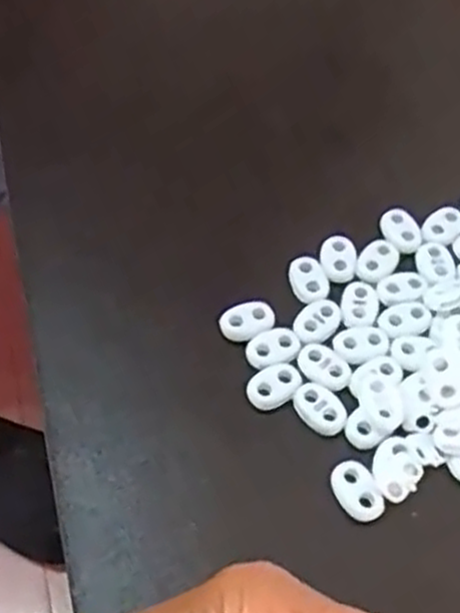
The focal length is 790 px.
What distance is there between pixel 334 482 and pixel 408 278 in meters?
0.10

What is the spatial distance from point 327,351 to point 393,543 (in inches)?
3.06

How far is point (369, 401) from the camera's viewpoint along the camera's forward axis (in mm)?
302

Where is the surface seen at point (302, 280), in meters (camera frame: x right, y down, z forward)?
(0.030, -0.011, 0.338)

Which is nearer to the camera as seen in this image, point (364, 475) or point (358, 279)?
point (364, 475)

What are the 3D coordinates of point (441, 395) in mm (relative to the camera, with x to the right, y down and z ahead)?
(80, 34, 302)

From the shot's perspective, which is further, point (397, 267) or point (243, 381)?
point (397, 267)

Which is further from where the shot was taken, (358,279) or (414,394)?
(358,279)

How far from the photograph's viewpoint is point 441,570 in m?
0.28

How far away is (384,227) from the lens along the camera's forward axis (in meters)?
0.35

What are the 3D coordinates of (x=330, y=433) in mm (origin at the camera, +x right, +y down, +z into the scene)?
(38, 48, 302)

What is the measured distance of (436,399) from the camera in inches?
11.90

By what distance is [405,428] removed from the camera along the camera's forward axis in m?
0.30

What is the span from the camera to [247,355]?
317 millimetres

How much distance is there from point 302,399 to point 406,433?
4.1 cm

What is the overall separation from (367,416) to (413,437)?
1.8 centimetres

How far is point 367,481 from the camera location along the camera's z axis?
11.33 inches

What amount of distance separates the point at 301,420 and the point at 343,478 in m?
0.03

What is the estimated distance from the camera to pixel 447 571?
0.28m

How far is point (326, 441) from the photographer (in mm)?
303

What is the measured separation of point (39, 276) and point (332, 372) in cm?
13.0
